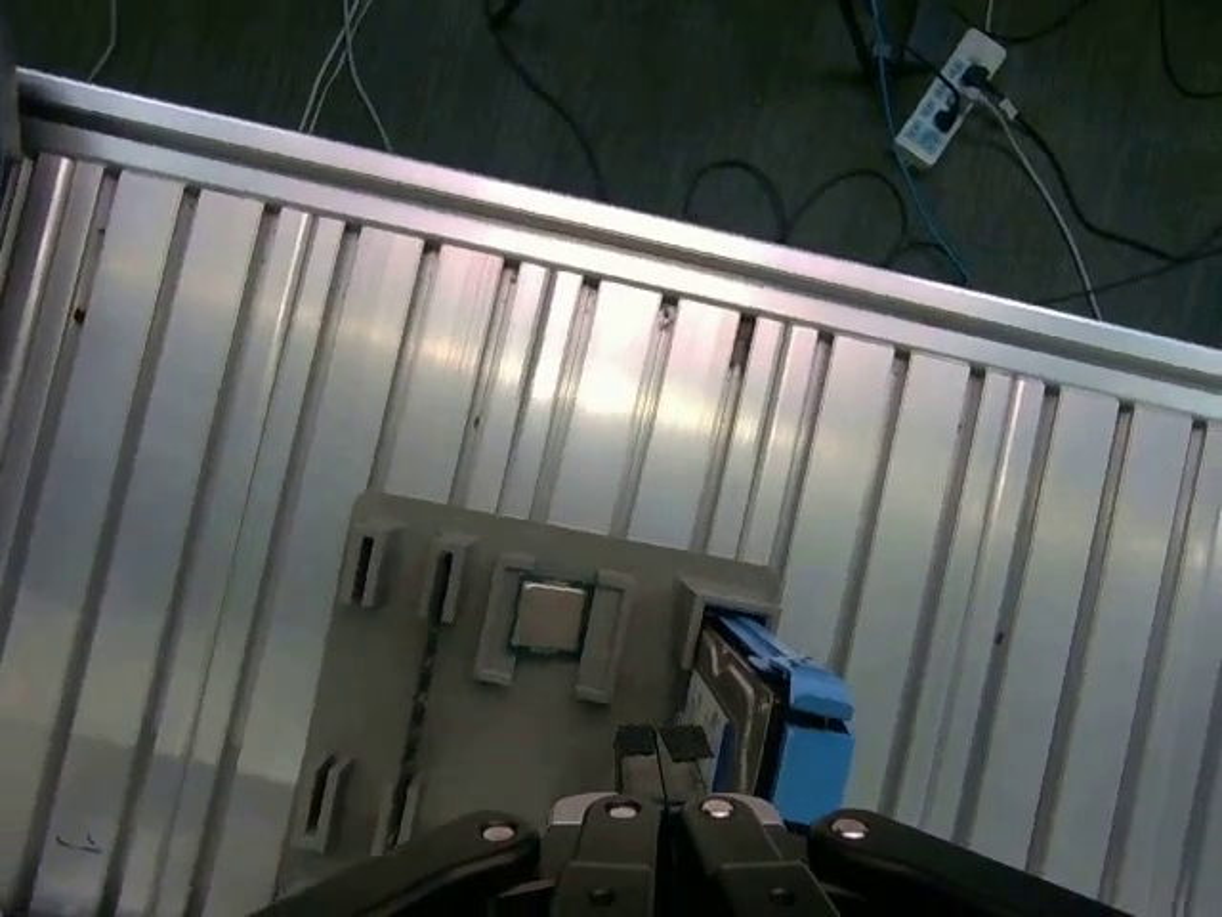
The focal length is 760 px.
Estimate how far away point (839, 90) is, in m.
1.23
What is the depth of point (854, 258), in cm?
123.0
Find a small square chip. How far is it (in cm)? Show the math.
Pixel: (550, 616)
Edge pixels: (543, 653), (554, 584)
Apparent span = √((554 - 543)² + (653 - 584)²) = 70 px
Actual span ≈ 3.3 cm
Distance = focal length × actual span / apparent span = 760 × 3.3 / 70 = 35.8 cm
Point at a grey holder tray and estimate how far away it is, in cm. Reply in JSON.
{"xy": [384, 767], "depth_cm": 35.5}
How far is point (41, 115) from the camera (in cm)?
36.6
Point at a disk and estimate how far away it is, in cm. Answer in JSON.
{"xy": [736, 698], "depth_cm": 25.1}
